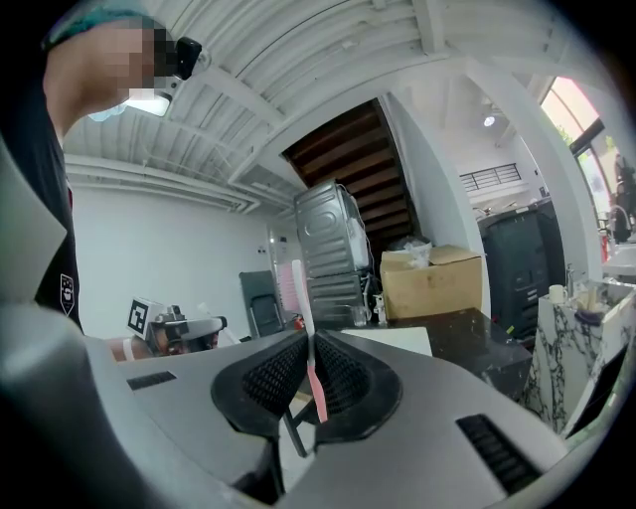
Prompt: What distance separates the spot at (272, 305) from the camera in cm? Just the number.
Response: 239

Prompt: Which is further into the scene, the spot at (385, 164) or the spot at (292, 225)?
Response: spot at (292, 225)

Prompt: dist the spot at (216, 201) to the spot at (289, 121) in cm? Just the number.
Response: 162

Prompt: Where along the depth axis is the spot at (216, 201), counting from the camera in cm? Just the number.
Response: 202

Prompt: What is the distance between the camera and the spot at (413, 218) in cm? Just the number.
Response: 219

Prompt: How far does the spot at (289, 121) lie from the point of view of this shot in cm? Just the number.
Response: 117

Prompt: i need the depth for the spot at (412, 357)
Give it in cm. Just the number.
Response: 6

